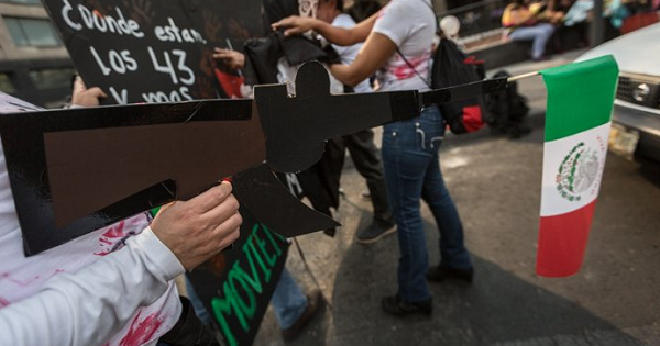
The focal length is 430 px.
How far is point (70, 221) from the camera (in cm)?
89.5
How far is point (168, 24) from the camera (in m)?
1.81
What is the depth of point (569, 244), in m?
1.58
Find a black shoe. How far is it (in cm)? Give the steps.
Position in the image: (406, 307)
Edges: (382, 304), (432, 309)
Span in pixels = √((432 − 382)² + (309 − 304)²) = 50 px
True span ≈ 24.6 cm
Distance = focal length × true span ÷ span in pixels = 430 × 24.6 ÷ 50 = 211.6 cm
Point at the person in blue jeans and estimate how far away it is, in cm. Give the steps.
Position in the image: (407, 196)
Edges: (411, 119), (429, 310)
Span in pixels = √((429 − 411)² + (310 − 119)²) = 192 px
True span ≈ 86.9 cm
Distance = focal length × true span ÷ span in pixels = 430 × 86.9 ÷ 192 = 194.6 cm
